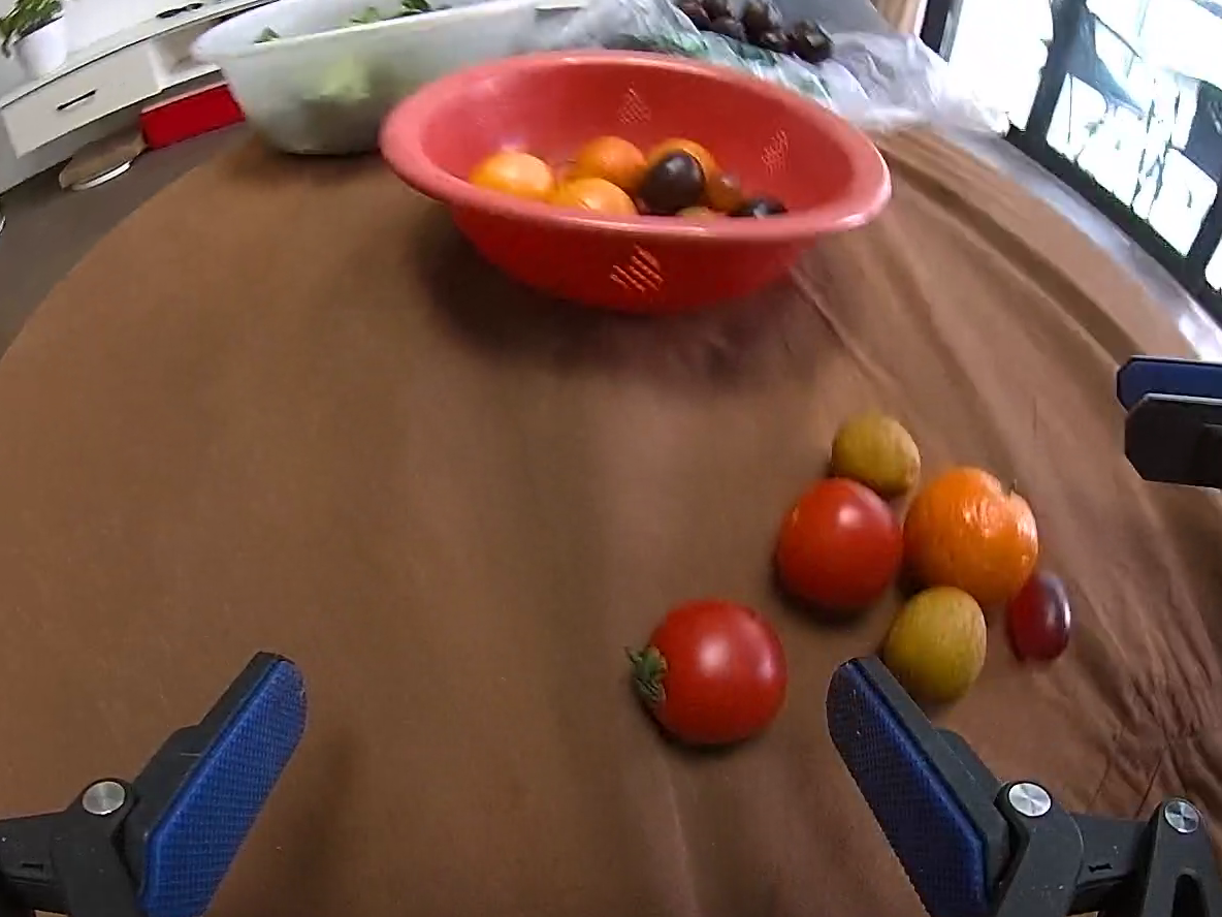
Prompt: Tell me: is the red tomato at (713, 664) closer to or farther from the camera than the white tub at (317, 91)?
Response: Closer.

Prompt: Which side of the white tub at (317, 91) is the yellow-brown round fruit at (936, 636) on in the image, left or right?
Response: Right.

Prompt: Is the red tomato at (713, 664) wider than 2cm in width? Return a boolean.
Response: True

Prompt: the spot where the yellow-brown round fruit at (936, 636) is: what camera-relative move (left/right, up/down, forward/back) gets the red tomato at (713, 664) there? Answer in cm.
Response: 5.7cm to the right, 0.1cm up, 0.4cm forward.

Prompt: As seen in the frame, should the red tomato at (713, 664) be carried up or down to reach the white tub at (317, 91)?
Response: Up.

